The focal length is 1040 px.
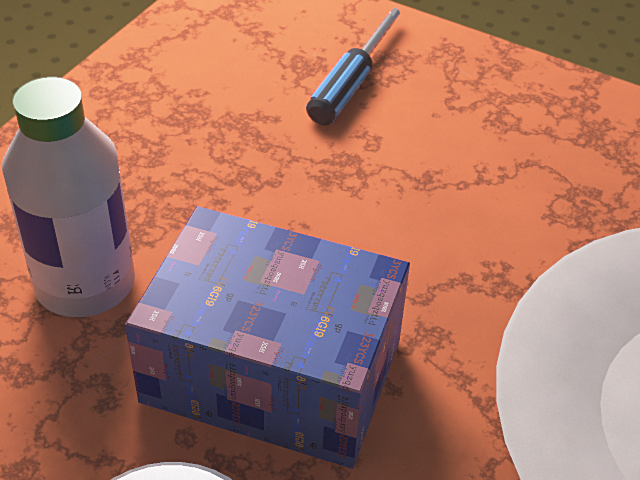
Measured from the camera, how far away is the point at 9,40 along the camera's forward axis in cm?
190.5

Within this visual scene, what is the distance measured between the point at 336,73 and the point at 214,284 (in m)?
0.226

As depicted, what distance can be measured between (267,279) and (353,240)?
0.114m

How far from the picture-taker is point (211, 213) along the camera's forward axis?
1.665ft

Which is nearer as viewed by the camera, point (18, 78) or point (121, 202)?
point (121, 202)

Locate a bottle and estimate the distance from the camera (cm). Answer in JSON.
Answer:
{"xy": [67, 202], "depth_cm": 48.0}

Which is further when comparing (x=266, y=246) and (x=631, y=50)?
(x=631, y=50)

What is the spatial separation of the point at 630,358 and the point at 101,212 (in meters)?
0.273

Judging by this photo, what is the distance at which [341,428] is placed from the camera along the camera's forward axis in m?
0.461

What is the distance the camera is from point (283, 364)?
0.446 metres

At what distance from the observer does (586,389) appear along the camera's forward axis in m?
0.509

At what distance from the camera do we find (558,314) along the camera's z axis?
1.743 ft

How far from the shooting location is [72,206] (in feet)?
1.585

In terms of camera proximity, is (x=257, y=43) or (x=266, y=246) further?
(x=257, y=43)

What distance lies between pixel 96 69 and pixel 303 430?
0.320 metres

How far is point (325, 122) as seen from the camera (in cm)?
64.2

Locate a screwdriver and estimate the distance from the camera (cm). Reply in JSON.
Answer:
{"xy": [346, 77], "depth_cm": 65.2}

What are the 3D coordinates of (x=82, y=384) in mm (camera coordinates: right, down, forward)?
(-116, 71, 510)

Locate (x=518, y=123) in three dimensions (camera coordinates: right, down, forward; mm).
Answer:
(125, -73, 657)
